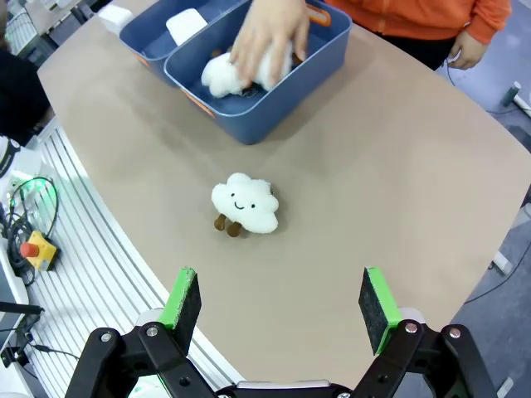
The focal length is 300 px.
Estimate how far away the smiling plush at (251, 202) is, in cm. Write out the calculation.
True span ~ 8.8 cm
Opposite edges: (215, 206), (277, 200)
Apparent span = sqrt((277 - 215)**2 + (206 - 200)**2) = 62 px
Distance = focal length * true span / apparent span = 300 * 8.8 / 62 = 42.6 cm
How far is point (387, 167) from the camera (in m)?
0.427
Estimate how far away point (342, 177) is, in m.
0.433
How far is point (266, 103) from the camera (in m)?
0.396
